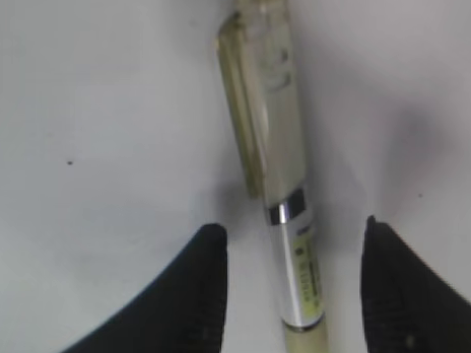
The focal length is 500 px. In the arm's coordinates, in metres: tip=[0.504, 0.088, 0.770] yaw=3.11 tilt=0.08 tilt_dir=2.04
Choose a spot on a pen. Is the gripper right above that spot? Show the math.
Pen: pixel (283, 207)
Spot straight below the gripper: (295, 259)
Offset right in the picture: about -0.002 m
Offset up in the picture: about 0.015 m
Picture right, in the arm's axes = (cos(yaw), sin(yaw)) = (cos(3.11), sin(3.11)) = (-1.000, 0.032)
Picture up, in the arm's axes = (-sin(yaw), cos(yaw)) = (-0.032, -1.000)
Move = offset right * picture right + offset up * picture up = -0.002 * (-1.000, 0.032) + 0.015 * (-0.032, -1.000) = (0.002, -0.015) m
Goal = tip + move = (0.504, 0.088) + (0.002, -0.015) = (0.506, 0.073) m
Distance to move = sqrt(0.002^2 + (-0.015)^2) = 0.015 m
Lined up (within 0.02 m)? 0.015 < 0.02, so yes
